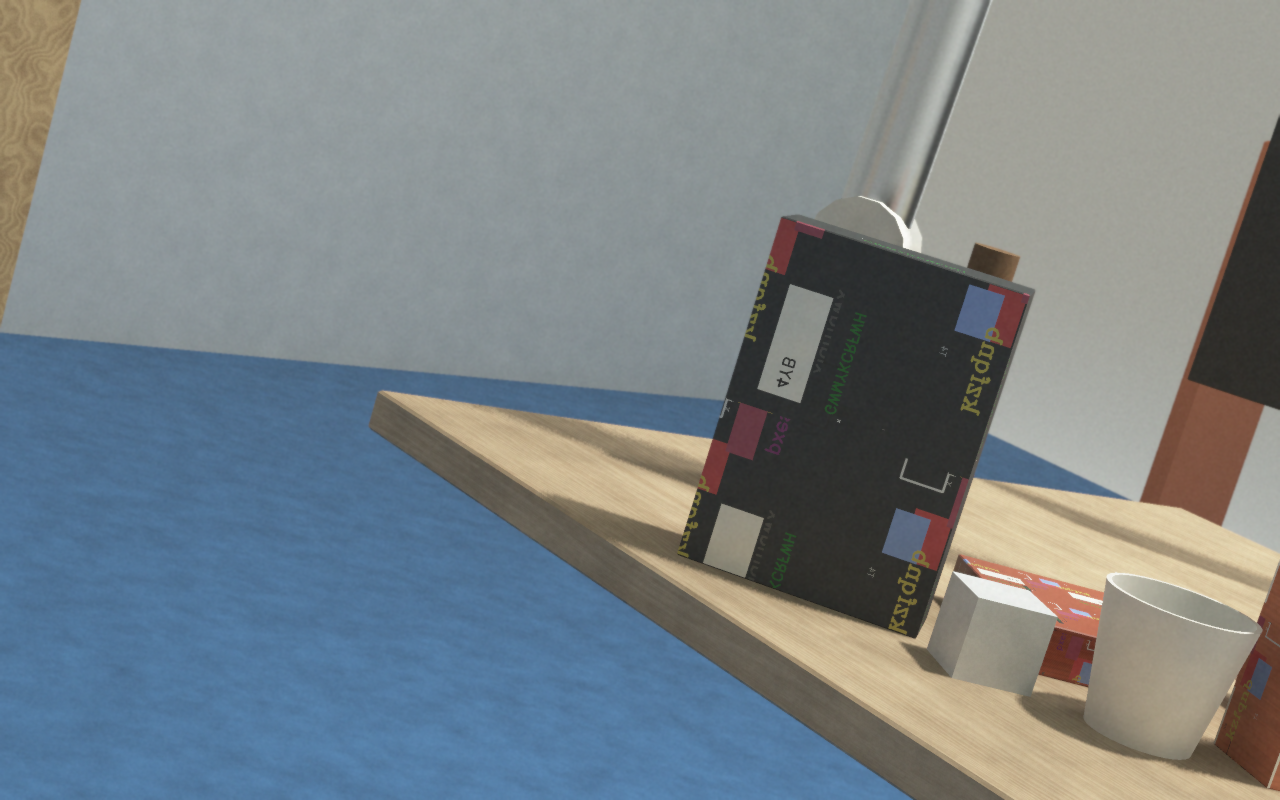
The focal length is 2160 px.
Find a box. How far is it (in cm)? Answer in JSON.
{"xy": [854, 422], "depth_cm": 129.5}
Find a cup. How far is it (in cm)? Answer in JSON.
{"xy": [1163, 664], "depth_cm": 118.7}
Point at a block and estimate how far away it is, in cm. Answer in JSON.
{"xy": [991, 634], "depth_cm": 123.5}
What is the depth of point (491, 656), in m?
3.389
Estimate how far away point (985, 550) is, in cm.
162.8
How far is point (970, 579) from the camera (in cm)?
126.9
